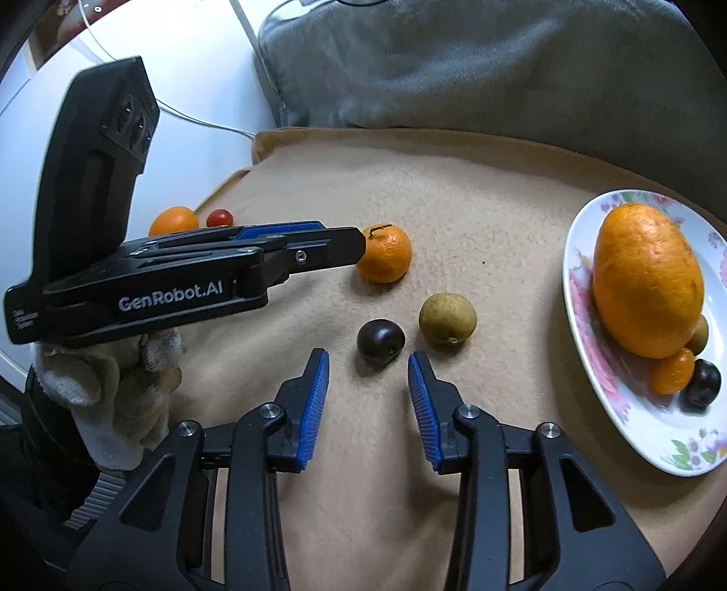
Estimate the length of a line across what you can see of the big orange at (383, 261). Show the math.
Real size ≈ 3.6 cm
Edge pixels: (380, 282), (390, 224)
Apparent size = √((390 − 380)² + (282 − 224)²) = 59 px
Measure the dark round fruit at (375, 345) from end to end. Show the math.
Real size ≈ 2.4 cm
Edge pixels: (364, 359), (395, 323)
Apparent size = √((395 − 364)² + (359 − 323)²) = 48 px
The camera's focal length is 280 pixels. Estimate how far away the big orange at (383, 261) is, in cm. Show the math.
Distance from the camera = focal length × real size / apparent size = 280 × 3.6 / 59 = 17.1 cm
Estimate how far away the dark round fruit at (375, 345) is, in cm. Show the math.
Distance from the camera = focal length × real size / apparent size = 280 × 2.4 / 48 = 14.0 cm
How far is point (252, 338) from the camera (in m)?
0.18
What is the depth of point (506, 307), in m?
0.14
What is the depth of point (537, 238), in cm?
15.8
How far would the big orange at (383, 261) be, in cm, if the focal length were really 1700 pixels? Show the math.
Distance from the camera = focal length × real size / apparent size = 1700 × 3.6 / 59 = 103.7 cm
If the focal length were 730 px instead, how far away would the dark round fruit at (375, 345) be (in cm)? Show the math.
Distance from the camera = focal length × real size / apparent size = 730 × 2.4 / 48 = 36.5 cm
